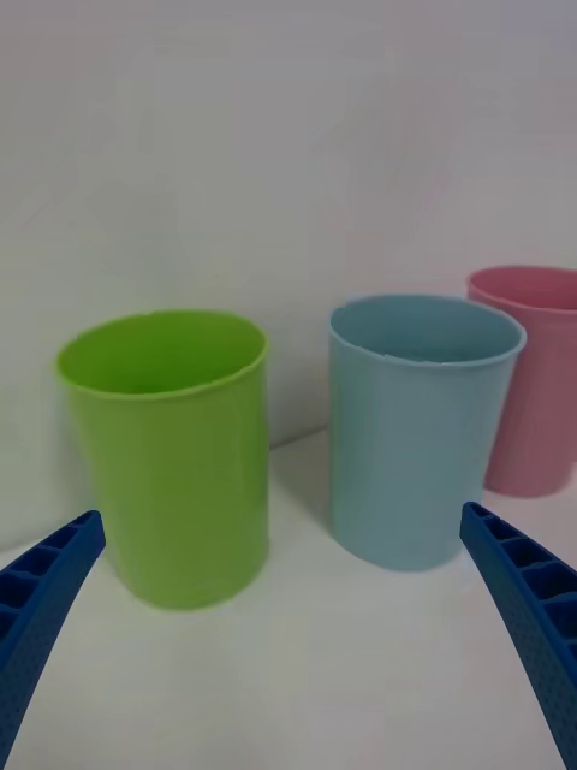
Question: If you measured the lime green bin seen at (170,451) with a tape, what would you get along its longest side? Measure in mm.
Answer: Roughly 264 mm at its longest.

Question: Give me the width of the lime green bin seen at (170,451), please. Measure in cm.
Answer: roughly 14.8 cm

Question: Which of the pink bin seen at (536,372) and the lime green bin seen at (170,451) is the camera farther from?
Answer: The pink bin is further away.

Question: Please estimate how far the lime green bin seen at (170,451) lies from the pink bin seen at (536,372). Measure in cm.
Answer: I'd say 35.5 cm.

